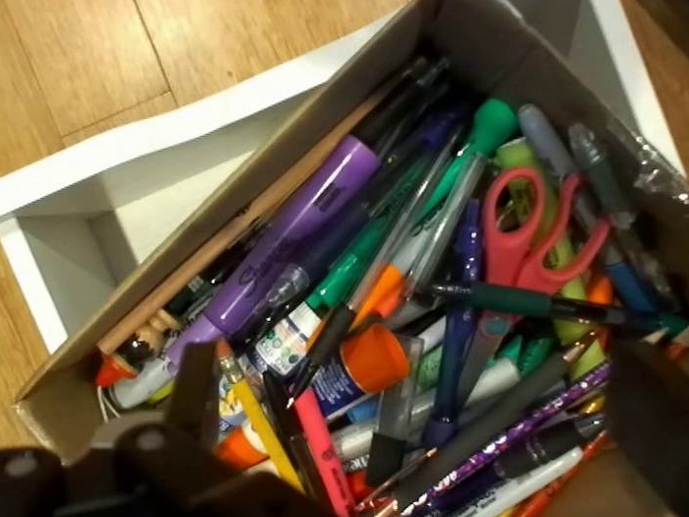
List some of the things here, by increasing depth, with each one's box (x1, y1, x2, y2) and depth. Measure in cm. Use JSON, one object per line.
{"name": "purple marker", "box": [103, 60, 444, 409], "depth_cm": 28.0}
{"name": "blue pen", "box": [518, 104, 660, 313], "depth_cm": 29.2}
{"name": "dark green pen", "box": [423, 283, 683, 333], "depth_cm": 29.3}
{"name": "red scissors", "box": [459, 166, 610, 400], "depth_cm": 30.1}
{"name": "green marker", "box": [307, 99, 518, 313], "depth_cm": 30.8}
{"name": "blue pen", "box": [422, 199, 483, 449], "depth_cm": 31.4}
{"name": "green marker", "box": [516, 336, 557, 376], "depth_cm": 33.3}

